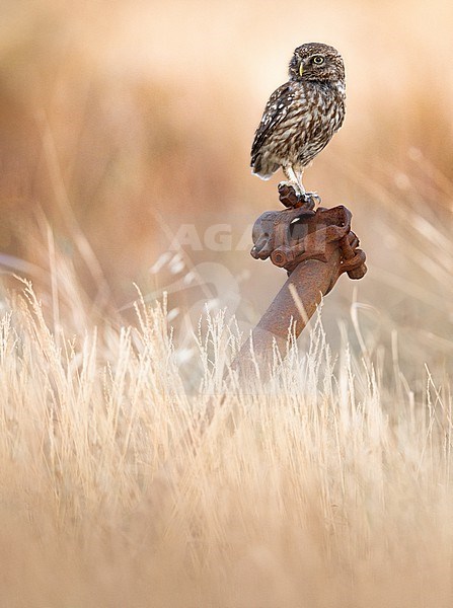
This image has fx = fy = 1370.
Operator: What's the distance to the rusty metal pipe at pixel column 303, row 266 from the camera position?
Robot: Approximately 1.93 m
